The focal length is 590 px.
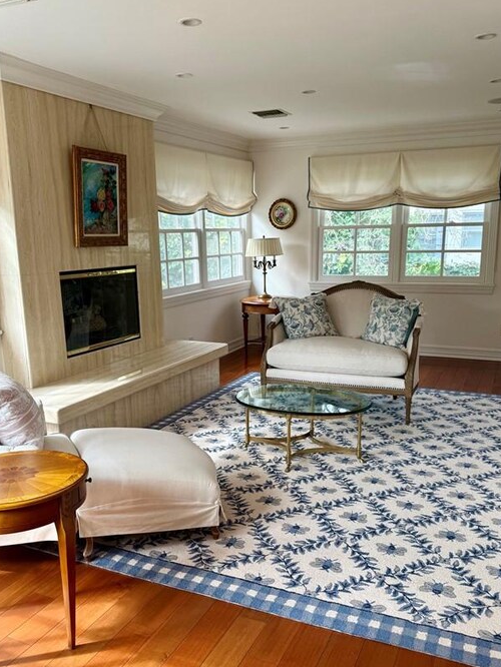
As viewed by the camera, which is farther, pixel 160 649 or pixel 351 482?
pixel 351 482

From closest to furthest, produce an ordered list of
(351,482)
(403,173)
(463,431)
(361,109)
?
1. (351,482)
2. (463,431)
3. (361,109)
4. (403,173)

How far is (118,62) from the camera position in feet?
12.1

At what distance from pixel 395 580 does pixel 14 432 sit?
178cm

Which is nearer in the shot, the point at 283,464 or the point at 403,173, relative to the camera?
the point at 283,464

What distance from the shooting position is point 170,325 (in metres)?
5.91

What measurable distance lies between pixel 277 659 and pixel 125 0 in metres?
2.79

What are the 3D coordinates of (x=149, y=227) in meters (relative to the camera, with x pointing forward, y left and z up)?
(5.02, 0.86, 0.90)

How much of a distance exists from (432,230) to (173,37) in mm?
4172

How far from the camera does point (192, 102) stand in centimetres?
492

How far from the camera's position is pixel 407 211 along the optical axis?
6636 mm

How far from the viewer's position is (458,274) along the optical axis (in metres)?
6.51

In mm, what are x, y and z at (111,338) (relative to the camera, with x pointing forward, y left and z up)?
(4645, 1103, -38)

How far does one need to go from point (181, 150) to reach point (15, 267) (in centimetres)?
258

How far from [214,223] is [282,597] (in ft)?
16.2

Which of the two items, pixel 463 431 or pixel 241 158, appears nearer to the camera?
pixel 463 431

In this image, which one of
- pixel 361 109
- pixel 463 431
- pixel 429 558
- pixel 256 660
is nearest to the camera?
pixel 256 660

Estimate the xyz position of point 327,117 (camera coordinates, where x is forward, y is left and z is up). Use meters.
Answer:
(5.73, -0.74, 2.08)

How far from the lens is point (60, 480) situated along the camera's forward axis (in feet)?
6.69

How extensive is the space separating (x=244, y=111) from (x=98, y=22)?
2530 millimetres

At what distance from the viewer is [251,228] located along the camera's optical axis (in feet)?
24.2

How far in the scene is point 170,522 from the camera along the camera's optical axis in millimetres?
2714

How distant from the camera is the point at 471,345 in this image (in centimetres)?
651
